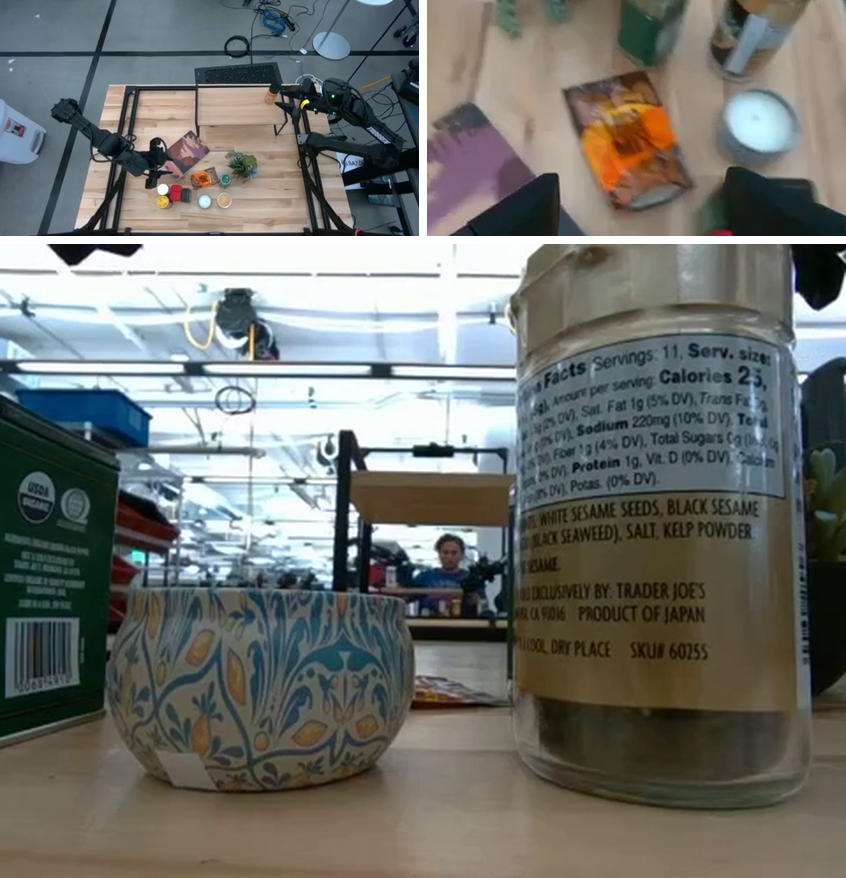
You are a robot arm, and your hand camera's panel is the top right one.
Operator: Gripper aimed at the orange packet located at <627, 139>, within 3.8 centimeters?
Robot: No
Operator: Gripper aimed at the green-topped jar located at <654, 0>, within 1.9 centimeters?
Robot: No
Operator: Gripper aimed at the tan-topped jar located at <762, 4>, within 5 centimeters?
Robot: No
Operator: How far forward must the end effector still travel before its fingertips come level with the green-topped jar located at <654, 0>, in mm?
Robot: Approx. 226 millimeters
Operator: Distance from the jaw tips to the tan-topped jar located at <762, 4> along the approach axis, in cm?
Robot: Approx. 21.1 centimeters
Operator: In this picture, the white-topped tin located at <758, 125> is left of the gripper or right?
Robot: Right
